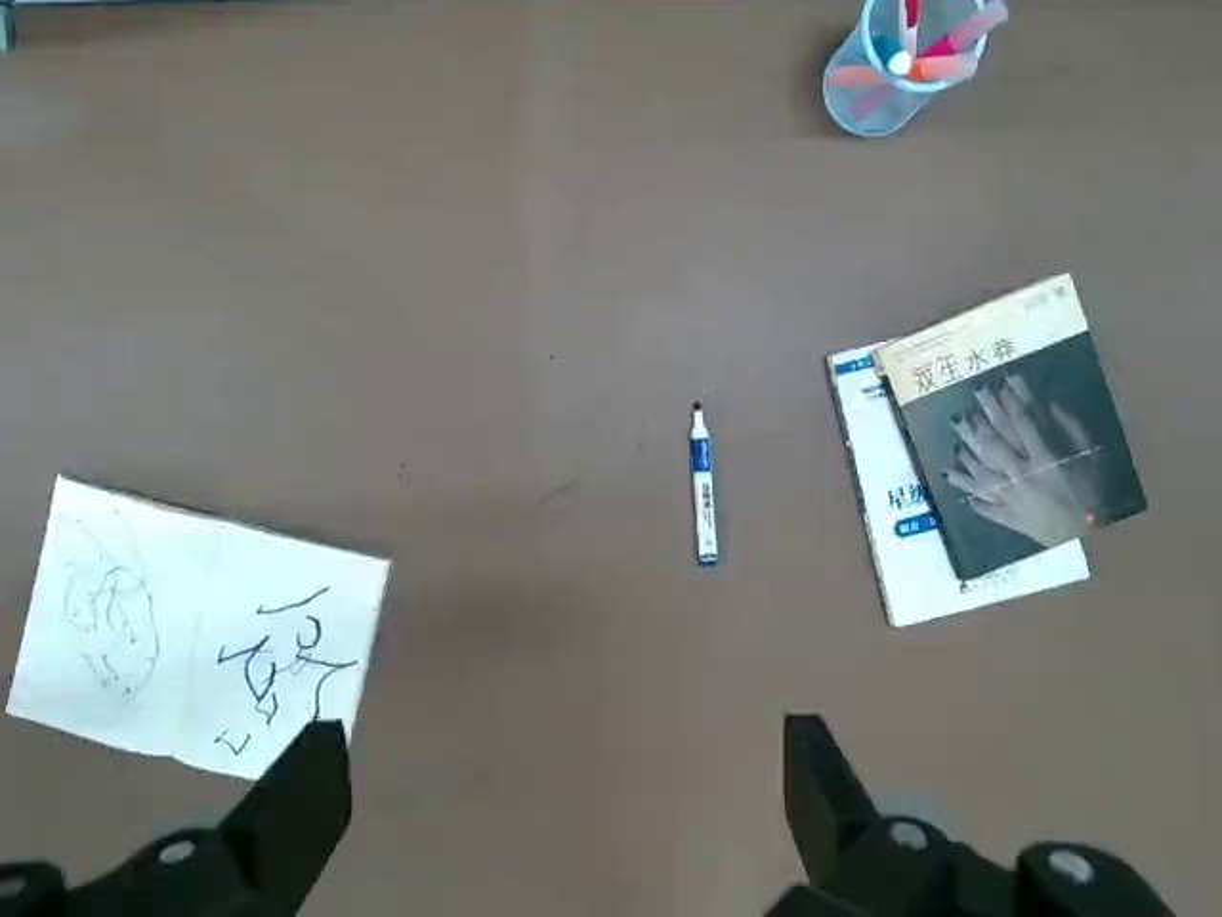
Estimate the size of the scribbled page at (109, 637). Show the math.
Actual span: about 21.2 cm
Opposite edges: (88, 737), (140, 500)
Apparent span = sqrt((140 - 88)^2 + (737 - 500)^2) = 243 px
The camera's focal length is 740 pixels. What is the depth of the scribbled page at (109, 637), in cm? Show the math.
Depth = focal length * actual span / apparent span = 740 * 21.2 / 243 = 64.6 cm
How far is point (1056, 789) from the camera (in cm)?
64.5
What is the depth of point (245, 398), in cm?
62.0
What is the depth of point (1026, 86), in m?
0.612
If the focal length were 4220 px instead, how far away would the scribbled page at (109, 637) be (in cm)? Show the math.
Depth = focal length * actual span / apparent span = 4220 * 21.2 / 243 = 368.2 cm
